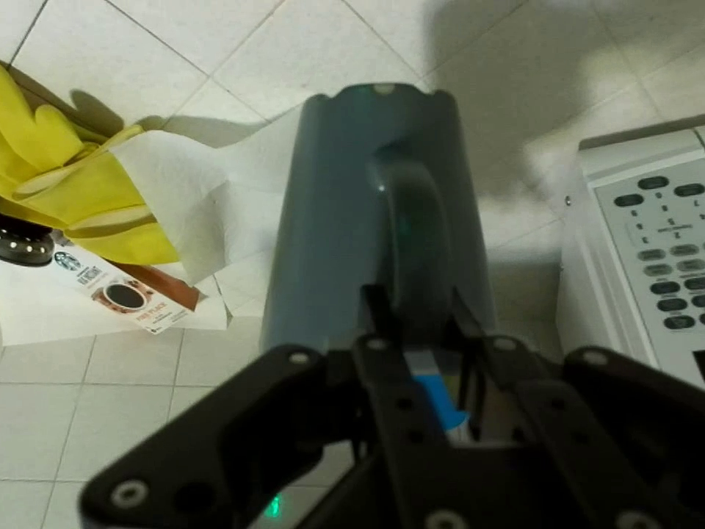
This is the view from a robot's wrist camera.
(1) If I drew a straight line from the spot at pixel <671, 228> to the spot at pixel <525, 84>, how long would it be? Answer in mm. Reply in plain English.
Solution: A straight line from the spot at pixel <671, 228> to the spot at pixel <525, 84> would be 141 mm long.
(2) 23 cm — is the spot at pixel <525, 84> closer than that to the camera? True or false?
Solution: false
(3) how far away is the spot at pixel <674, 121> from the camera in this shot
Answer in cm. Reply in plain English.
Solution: From the lens, the spot at pixel <674, 121> is about 44.3 cm away.
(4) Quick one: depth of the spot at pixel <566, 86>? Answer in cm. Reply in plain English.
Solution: Looking through the camera, the spot at pixel <566, 86> is about 41.1 cm away.
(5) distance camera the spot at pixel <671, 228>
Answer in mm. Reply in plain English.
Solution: From where the picture was taken, the spot at pixel <671, 228> is about 377 mm away.
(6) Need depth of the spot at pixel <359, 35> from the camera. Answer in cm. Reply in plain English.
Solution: From where the picture was taken, the spot at pixel <359, 35> is about 36.9 cm away.
